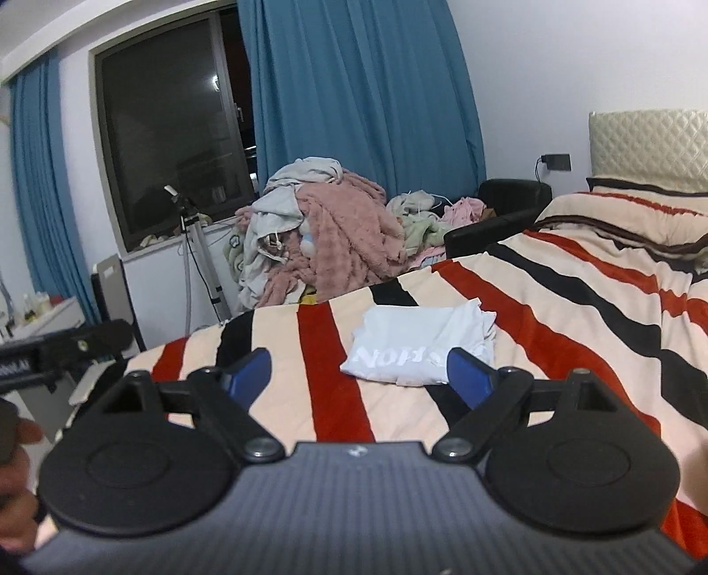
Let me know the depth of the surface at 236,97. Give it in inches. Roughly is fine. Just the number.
68

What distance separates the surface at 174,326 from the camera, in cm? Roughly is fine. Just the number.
182

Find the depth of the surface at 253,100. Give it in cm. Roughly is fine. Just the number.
159

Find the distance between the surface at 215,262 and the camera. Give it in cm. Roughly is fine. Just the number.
175

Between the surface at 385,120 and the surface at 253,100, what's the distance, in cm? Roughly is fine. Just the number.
78

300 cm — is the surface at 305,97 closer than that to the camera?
Yes.

